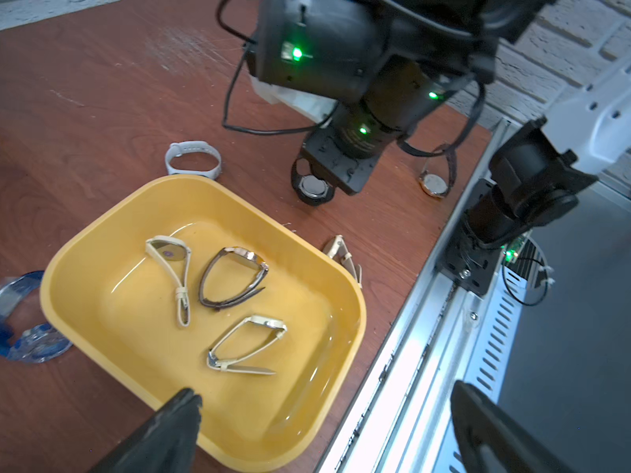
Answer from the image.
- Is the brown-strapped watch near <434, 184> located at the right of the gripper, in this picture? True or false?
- true
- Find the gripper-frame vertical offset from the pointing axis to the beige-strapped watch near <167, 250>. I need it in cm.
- down by 4.6 cm
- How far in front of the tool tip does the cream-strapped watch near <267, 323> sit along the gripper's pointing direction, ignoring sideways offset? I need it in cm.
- 13.2 cm
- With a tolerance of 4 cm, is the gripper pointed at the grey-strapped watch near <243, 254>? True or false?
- false
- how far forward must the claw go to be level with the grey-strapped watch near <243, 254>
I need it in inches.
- 7.1 in
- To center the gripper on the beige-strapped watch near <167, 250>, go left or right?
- left
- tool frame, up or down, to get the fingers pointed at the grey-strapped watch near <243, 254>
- down
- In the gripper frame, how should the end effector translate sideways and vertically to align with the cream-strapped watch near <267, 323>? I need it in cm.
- left by 6.0 cm / down by 9.3 cm
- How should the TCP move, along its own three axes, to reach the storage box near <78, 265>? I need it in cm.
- left by 20.8 cm / down by 2.8 cm / forward by 12.5 cm
